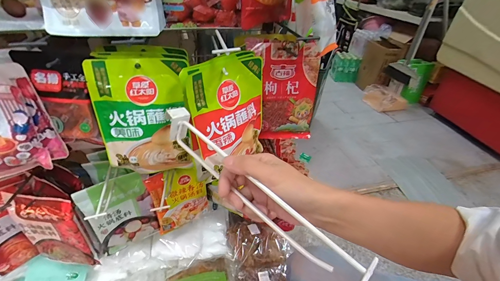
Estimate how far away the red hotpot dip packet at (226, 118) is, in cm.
44.5
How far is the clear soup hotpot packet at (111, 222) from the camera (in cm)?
61.7
